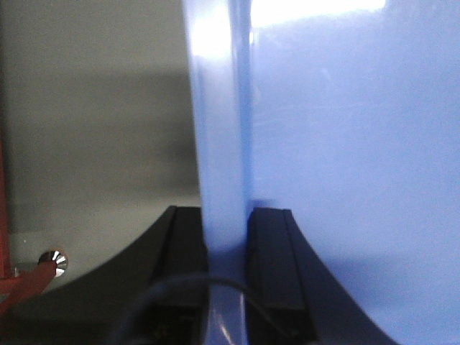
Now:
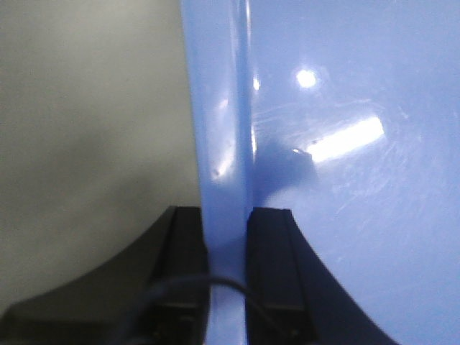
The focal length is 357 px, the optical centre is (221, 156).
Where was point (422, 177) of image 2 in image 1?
[423, 178]
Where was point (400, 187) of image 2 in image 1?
[401, 187]
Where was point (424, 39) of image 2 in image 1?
[423, 40]
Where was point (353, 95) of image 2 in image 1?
[352, 96]
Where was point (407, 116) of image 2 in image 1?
[406, 117]
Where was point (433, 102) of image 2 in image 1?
[433, 102]
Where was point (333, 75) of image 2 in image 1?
[332, 75]
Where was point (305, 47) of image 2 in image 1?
[304, 48]
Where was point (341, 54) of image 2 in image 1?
[340, 55]
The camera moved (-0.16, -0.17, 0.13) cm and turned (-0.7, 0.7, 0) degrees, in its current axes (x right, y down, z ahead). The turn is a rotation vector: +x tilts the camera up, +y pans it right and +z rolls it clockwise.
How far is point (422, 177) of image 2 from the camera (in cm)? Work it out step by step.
In image 1: (423, 178)
Lens distortion: small
With the camera's turn undone = (423, 178) rotated by (0.7, -0.7, 0) degrees = (417, 173)
Shift in x = 417 - 422 = -5 px, too small to triangulate
Depth by eye: about 14.9 cm
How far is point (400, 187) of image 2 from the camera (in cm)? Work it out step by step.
In image 1: (401, 187)
Lens distortion: small
With the camera's turn undone = (401, 187) rotated by (0.7, -0.7, 0) degrees = (395, 182)
Shift in x = 395 - 400 = -5 px, too small to triangulate
Depth by eye: about 14.9 cm
